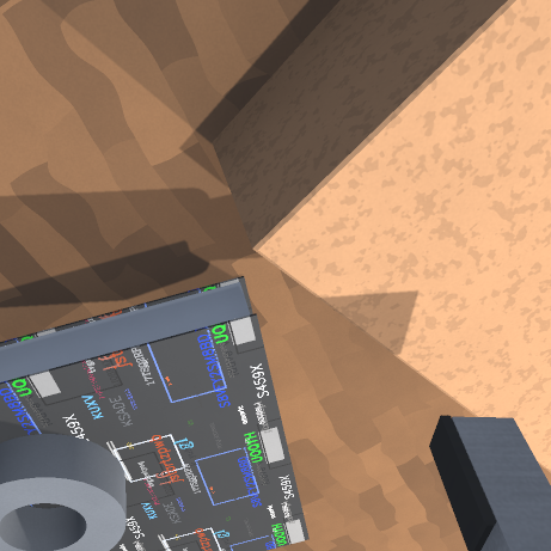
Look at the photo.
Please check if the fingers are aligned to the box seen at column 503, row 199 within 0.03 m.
Nope
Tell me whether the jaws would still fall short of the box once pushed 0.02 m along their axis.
Yep
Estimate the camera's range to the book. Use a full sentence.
The camera is separated from the book by 0.195 m.
